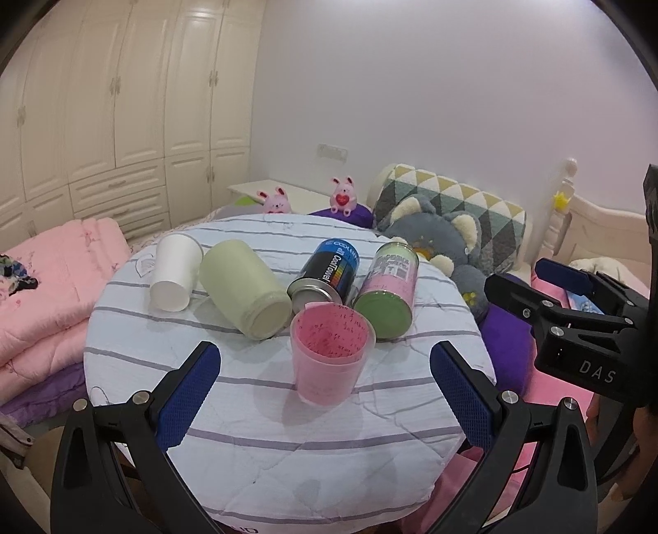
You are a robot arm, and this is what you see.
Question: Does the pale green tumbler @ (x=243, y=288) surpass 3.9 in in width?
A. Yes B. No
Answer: B

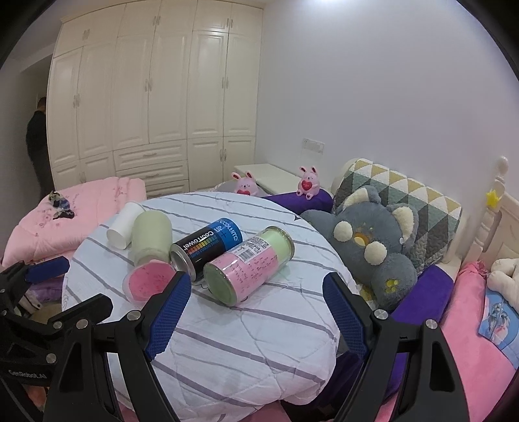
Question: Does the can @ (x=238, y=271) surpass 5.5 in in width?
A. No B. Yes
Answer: A

